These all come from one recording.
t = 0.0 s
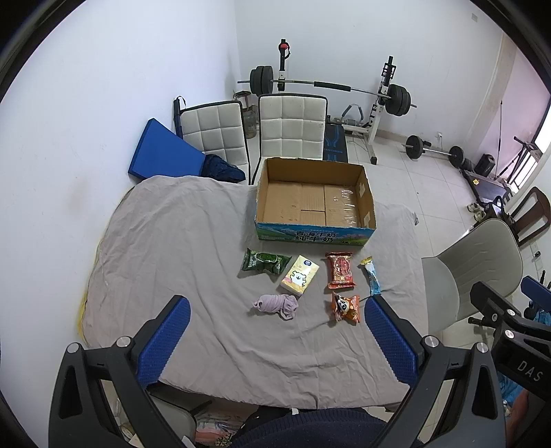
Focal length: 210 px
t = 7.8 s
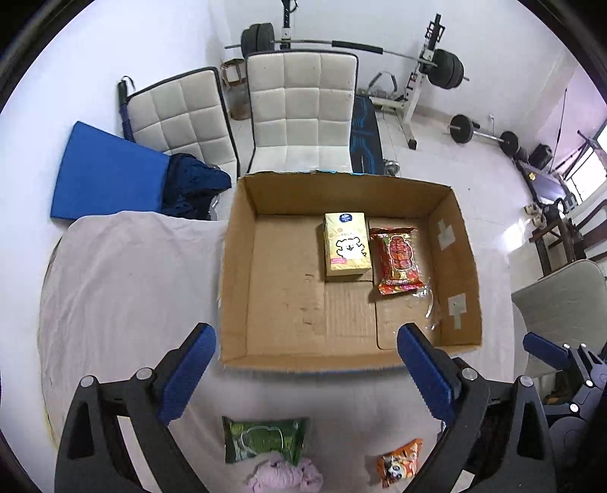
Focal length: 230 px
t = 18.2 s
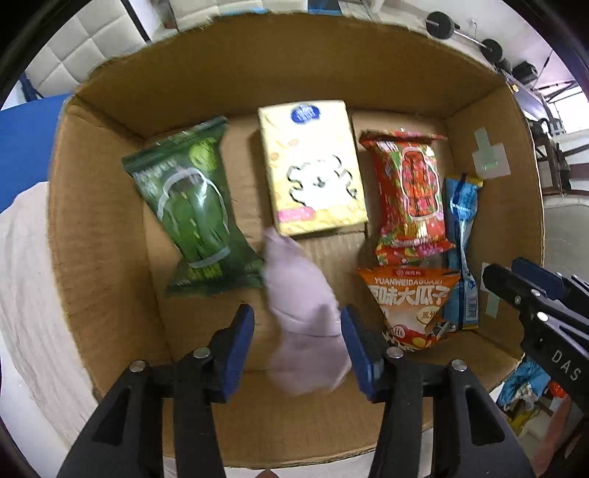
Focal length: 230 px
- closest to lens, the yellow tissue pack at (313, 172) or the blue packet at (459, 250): the yellow tissue pack
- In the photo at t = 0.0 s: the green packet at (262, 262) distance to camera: 555 millimetres
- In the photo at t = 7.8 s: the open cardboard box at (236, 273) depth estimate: 295 millimetres
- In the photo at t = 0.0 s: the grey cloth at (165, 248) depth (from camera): 604 millimetres
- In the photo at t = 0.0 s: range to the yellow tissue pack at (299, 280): 523 millimetres
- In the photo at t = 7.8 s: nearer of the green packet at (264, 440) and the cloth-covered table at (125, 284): the green packet
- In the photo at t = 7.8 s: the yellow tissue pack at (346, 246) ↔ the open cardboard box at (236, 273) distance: 160 millimetres
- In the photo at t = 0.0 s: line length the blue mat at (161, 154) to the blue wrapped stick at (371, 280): 1004 millimetres
